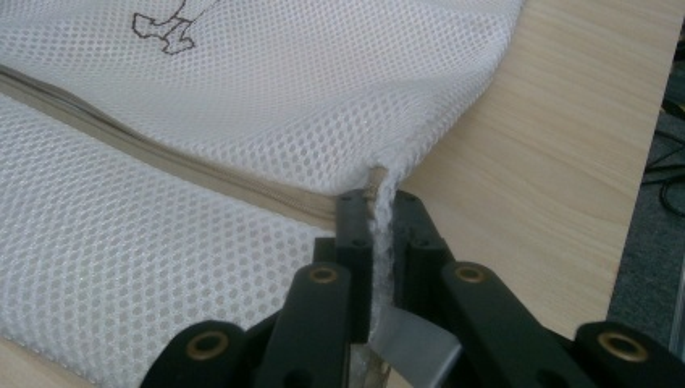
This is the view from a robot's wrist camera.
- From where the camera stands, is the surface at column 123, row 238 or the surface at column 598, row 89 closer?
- The surface at column 123, row 238
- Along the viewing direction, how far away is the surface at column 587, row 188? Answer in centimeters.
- 19.2 cm
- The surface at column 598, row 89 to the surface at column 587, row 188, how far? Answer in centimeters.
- 6.9 cm
